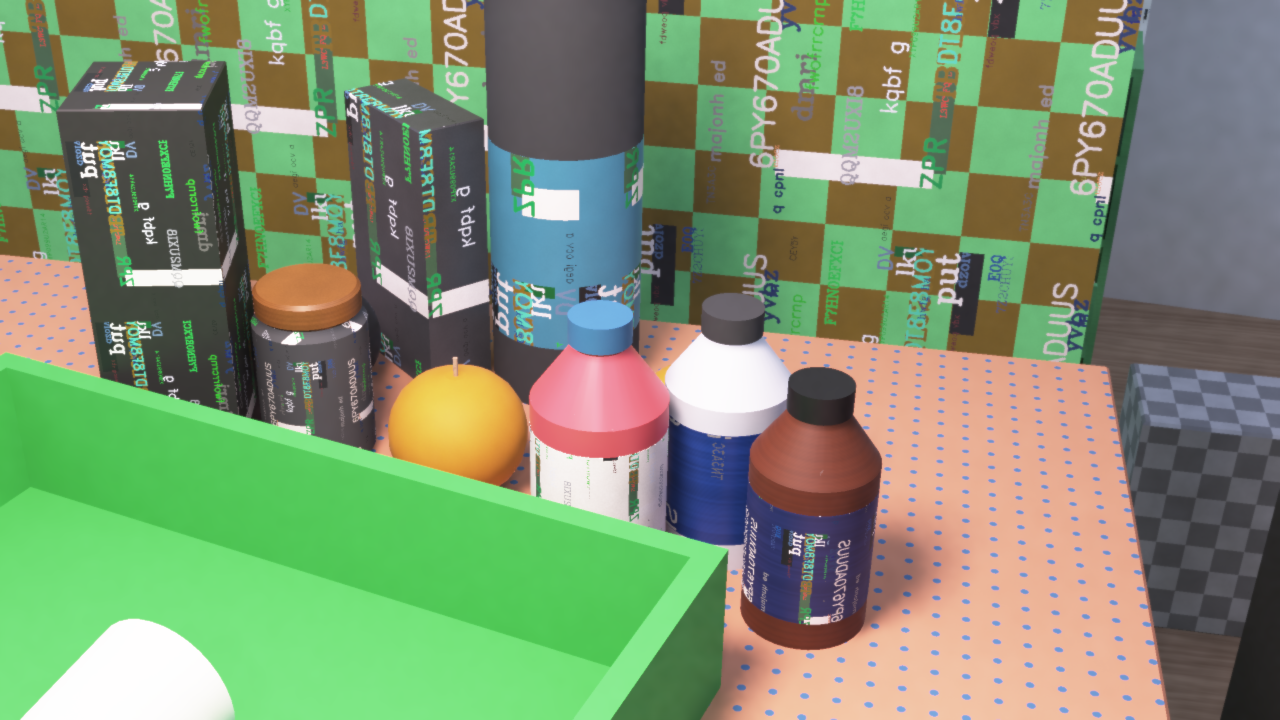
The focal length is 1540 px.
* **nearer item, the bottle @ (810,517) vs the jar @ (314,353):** bottle
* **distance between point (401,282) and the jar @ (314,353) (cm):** 12.2
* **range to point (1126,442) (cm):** 211.6
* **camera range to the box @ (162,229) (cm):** 74.1
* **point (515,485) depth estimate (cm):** 83.1
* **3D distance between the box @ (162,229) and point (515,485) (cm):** 22.7
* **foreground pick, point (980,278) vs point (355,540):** point (355,540)
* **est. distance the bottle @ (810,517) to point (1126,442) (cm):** 155.5
